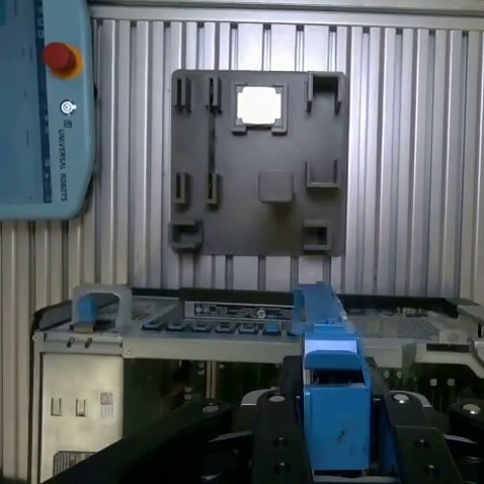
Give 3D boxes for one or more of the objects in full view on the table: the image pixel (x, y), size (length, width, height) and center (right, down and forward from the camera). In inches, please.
1. black plastic fixture plate: [259, 160], [8.4, 8.0, 5.5], [0.6, -3.6, 16.0] in

